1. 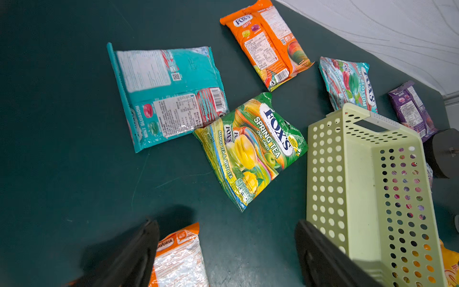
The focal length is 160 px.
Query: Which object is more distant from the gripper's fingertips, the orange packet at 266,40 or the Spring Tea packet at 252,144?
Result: orange packet
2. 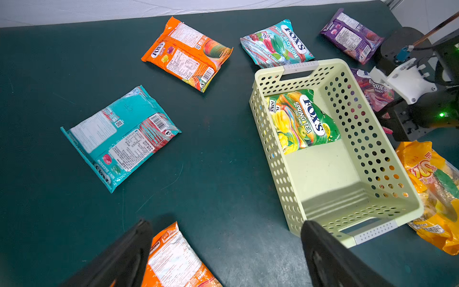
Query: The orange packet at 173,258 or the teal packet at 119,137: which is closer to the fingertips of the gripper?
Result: orange packet
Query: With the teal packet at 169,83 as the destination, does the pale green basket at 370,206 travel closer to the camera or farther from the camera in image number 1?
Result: closer
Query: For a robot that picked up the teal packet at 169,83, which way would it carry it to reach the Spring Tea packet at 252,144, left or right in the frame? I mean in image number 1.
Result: right
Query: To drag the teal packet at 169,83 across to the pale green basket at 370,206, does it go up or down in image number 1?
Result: down
